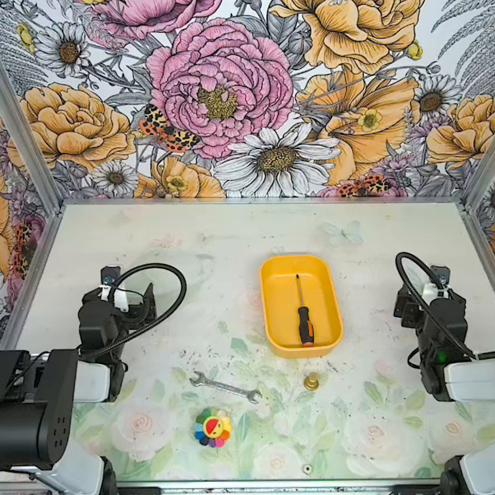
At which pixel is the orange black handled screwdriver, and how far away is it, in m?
(307, 332), 0.947 m
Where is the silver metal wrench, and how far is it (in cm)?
(201, 381), 90.3 cm
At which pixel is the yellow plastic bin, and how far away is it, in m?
(319, 287), 1.056 m
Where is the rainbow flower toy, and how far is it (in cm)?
(212, 423), 83.6 cm
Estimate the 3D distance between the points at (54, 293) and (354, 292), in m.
0.719
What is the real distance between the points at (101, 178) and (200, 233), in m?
0.327
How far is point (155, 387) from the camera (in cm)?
89.8
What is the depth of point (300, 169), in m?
1.201
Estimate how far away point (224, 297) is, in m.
1.039
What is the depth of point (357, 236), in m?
1.168
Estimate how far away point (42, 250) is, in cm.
119.5
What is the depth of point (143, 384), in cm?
90.0
